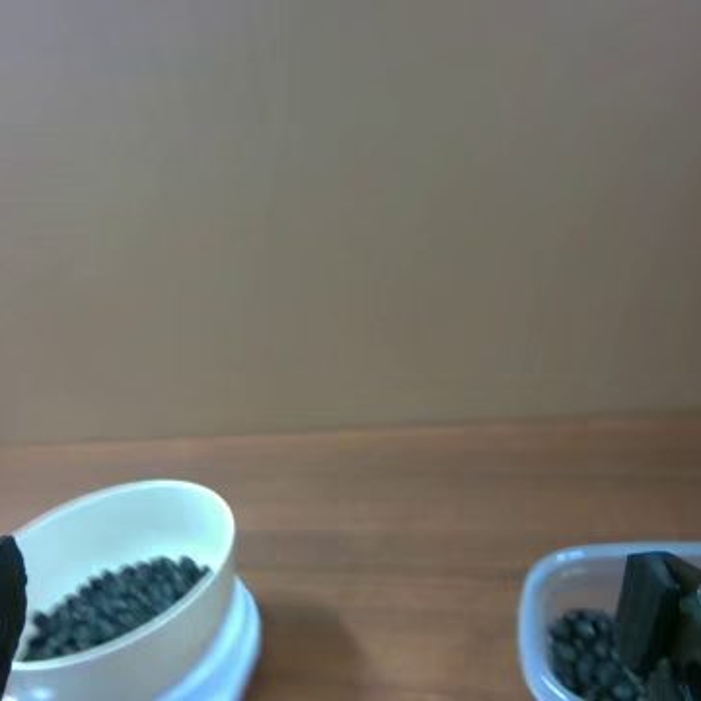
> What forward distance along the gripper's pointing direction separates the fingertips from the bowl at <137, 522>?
293 millimeters forward.
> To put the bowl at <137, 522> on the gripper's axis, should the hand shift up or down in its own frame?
Down.
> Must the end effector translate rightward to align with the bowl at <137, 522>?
no
